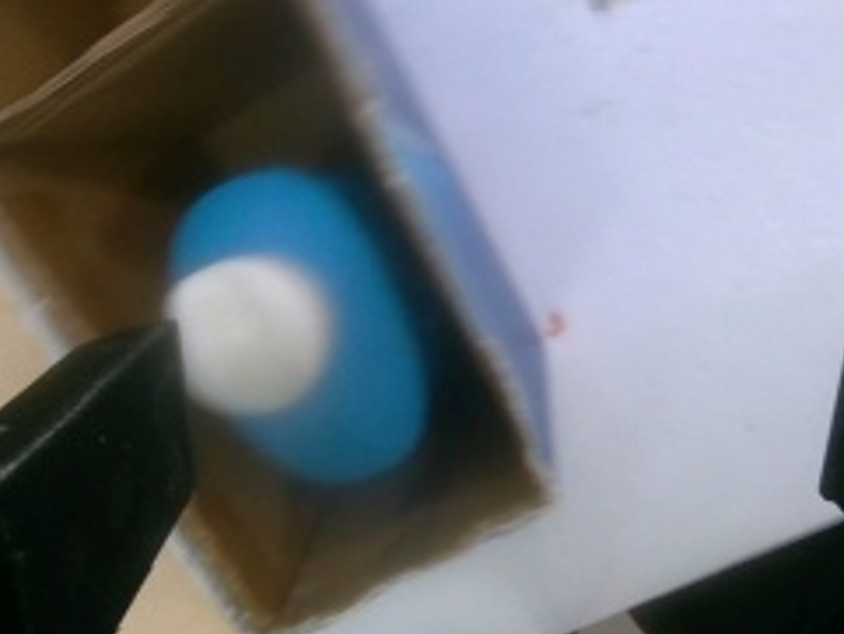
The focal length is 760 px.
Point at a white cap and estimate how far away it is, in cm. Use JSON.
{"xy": [253, 309], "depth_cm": 15.1}
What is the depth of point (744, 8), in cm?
30.2
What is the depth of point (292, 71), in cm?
31.1
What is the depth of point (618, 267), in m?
0.330
